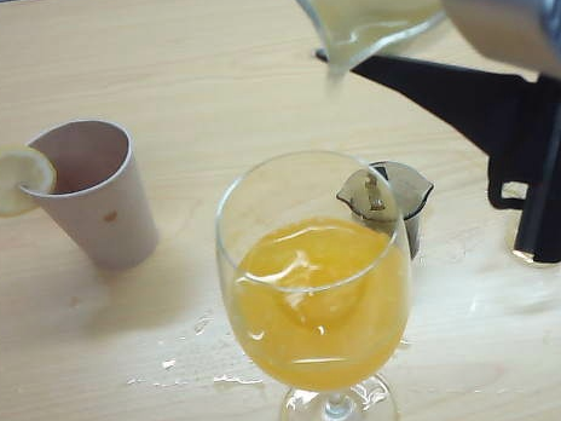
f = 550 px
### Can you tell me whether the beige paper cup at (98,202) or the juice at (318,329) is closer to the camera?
juice

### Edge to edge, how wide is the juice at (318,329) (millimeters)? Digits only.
71

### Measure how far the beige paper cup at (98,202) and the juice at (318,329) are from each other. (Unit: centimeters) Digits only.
22.7

